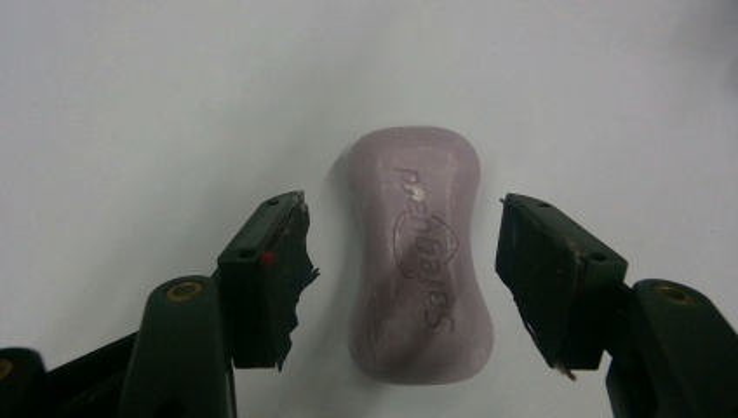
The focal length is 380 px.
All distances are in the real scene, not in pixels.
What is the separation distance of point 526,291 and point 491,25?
140mm

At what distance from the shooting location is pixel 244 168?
167mm

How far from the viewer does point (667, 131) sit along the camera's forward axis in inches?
6.60

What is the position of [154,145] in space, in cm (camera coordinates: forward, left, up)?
(17.0, 9.7, 2.9)

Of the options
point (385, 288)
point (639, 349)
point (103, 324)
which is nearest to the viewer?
point (639, 349)

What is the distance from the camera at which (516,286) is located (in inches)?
3.71

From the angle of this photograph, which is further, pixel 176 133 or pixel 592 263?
pixel 176 133

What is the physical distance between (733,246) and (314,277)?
0.18m

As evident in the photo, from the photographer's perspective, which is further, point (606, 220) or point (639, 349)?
point (606, 220)

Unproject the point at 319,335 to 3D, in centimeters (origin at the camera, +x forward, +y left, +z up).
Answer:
(15.4, 2.0, -5.1)

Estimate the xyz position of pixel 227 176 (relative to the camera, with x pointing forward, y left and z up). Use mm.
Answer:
(167, 63, 14)

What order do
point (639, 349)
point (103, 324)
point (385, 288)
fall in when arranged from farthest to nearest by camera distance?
point (103, 324) > point (385, 288) > point (639, 349)

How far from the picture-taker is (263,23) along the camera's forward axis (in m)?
0.18

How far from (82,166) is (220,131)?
6.3cm

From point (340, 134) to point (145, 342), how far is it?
0.13 m

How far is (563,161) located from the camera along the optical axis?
0.17 metres

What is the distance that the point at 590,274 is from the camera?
2.76 inches

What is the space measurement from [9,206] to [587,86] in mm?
265

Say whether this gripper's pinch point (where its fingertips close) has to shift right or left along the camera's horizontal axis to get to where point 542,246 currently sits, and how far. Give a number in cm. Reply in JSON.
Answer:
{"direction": "right", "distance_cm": 2.9}

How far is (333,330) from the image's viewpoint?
15.4cm

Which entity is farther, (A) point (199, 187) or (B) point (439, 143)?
(A) point (199, 187)

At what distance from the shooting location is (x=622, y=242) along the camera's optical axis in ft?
0.52

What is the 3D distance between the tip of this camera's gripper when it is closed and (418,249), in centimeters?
1.7

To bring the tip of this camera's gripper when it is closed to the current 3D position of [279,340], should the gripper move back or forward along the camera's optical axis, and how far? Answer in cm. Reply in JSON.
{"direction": "back", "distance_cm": 3.6}

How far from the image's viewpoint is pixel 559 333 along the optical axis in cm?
7.6

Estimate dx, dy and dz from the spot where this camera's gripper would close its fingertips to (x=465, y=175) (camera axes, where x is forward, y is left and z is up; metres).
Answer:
(0.024, -0.025, 0.020)
